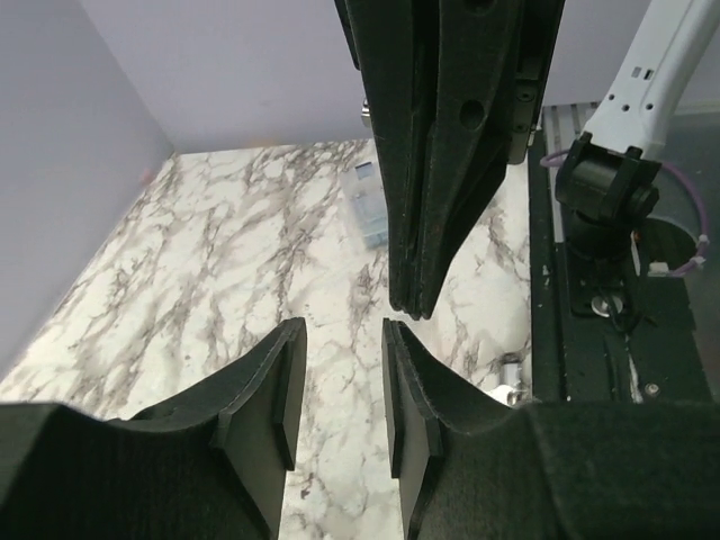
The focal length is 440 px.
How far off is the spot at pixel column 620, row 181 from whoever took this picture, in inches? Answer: approximately 16 inches
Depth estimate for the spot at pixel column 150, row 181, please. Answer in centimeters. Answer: approximately 88 centimeters
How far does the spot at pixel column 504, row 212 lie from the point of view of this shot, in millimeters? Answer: approximately 603 millimeters
